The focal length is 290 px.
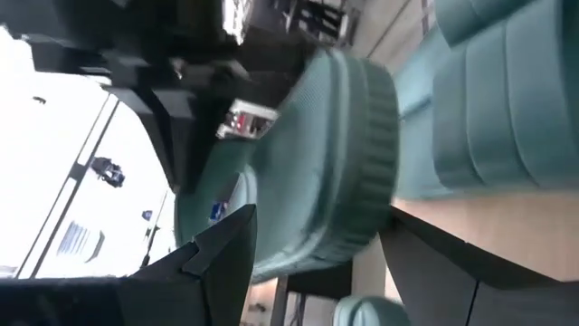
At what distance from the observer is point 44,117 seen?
93.18 inches

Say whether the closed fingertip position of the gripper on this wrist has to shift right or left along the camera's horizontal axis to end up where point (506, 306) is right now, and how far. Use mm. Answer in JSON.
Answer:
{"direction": "right", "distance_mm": 28}

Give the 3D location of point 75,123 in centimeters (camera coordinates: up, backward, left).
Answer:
(36.5, -249.8, 186.5)

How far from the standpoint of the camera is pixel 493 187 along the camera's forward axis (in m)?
0.170

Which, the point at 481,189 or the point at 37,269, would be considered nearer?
the point at 481,189

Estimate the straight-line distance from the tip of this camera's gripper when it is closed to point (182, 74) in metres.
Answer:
0.108

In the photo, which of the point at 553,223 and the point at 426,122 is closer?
the point at 553,223

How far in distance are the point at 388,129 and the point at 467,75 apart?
12.7 centimetres

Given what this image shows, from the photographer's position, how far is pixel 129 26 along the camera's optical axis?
0.134m

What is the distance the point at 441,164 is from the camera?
186 mm

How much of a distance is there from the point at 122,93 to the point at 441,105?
0.195 m

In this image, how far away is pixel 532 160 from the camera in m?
0.144

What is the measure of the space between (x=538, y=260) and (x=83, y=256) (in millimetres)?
4339

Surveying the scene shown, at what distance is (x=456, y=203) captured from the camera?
0.824 feet

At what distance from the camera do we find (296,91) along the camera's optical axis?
0.398ft

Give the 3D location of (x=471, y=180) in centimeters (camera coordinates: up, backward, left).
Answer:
(-0.9, -17.4, -10.7)

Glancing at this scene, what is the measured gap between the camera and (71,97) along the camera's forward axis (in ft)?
8.105

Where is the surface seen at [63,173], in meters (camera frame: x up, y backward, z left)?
(-0.057, -2.222, 1.749)

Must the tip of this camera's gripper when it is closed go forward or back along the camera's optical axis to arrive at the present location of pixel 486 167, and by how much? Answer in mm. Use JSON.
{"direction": "forward", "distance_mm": 53}

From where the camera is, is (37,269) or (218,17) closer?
(218,17)

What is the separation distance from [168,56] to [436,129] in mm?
168

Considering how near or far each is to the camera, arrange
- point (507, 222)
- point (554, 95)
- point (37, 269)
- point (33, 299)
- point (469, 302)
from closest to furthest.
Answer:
point (33, 299) → point (469, 302) → point (554, 95) → point (507, 222) → point (37, 269)

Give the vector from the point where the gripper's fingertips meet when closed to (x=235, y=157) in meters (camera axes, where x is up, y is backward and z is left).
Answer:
(0.025, -0.093, 0.049)

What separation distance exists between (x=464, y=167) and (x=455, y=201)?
0.308 feet

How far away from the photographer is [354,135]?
3.44 inches

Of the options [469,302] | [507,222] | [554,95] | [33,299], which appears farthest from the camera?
[507,222]

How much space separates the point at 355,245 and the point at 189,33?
0.428 ft
